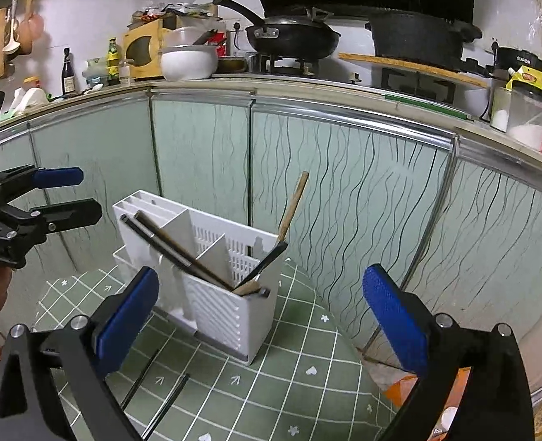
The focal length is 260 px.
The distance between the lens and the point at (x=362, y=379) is 30 centimeters.
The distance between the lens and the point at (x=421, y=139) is 38 centimeters.
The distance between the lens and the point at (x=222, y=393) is 28 centimeters.
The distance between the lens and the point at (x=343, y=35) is 81 centimeters.
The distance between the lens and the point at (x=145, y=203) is 32 centimeters.
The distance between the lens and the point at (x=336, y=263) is 61 centimeters.
